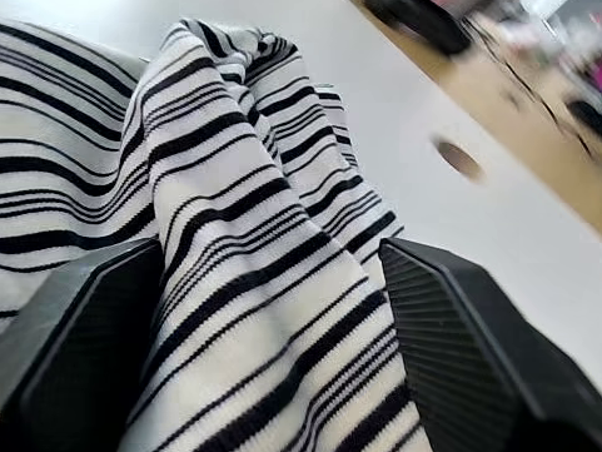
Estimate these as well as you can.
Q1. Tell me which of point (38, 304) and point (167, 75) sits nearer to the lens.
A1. Point (38, 304).

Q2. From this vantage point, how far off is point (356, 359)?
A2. 0.104 metres.

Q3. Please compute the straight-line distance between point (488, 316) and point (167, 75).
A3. 0.110 metres.

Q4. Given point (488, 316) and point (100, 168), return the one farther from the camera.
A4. Point (100, 168).

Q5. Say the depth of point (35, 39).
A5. 0.118 metres.

